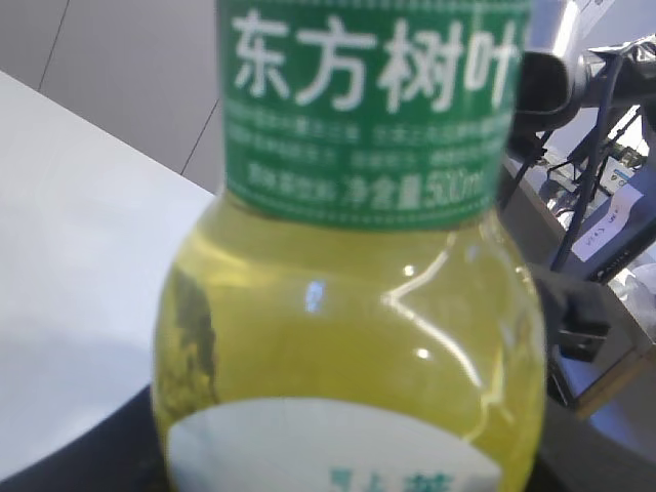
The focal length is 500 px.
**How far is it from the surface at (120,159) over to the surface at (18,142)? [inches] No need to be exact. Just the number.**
5

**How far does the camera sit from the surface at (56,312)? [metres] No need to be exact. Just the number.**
0.45

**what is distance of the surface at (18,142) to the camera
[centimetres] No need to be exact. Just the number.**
61

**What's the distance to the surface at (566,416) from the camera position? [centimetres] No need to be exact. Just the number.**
8

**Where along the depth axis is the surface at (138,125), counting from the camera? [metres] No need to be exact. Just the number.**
1.10

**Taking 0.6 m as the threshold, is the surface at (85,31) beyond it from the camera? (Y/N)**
Y.

